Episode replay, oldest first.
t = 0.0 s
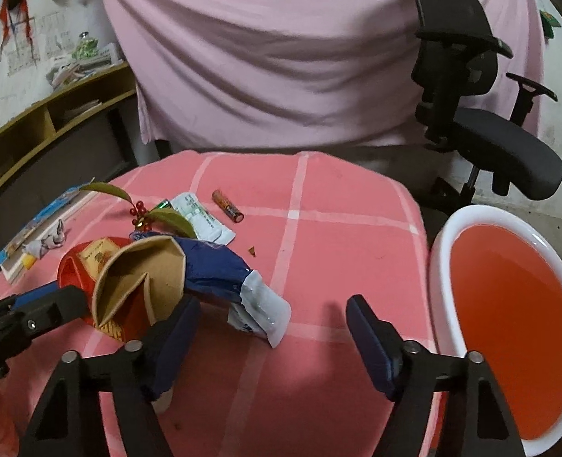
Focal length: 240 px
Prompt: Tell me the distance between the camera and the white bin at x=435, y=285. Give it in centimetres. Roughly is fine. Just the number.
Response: 14

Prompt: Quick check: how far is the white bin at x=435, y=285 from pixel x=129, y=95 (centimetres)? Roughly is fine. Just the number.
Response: 116

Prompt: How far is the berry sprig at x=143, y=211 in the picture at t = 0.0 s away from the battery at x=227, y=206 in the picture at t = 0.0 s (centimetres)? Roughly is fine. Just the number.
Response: 8

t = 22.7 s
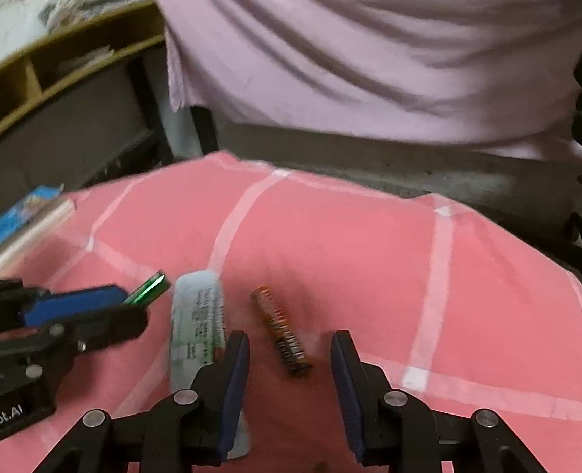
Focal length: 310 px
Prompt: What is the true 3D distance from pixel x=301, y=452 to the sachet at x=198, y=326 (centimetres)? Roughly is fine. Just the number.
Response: 7

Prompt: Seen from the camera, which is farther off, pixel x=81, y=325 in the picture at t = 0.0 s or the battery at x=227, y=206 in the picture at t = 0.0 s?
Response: battery at x=227, y=206 in the picture at t = 0.0 s

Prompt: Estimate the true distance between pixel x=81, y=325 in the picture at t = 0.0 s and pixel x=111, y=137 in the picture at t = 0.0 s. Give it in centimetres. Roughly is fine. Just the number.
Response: 135

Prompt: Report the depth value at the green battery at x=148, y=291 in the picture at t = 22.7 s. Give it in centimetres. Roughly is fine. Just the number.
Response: 14

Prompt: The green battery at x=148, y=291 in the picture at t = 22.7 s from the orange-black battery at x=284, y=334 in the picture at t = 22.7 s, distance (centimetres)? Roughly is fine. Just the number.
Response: 7

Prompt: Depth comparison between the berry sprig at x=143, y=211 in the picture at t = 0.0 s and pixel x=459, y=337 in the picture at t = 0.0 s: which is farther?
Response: berry sprig at x=143, y=211 in the picture at t = 0.0 s

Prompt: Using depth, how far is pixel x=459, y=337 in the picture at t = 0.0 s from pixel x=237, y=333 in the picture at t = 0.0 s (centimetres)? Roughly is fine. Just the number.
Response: 14

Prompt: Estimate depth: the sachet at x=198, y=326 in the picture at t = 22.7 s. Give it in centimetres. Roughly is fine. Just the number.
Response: 13

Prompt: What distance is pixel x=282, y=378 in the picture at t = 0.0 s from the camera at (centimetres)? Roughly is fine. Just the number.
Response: 10

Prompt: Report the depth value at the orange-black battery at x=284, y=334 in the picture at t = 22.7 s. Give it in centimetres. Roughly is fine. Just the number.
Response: 12

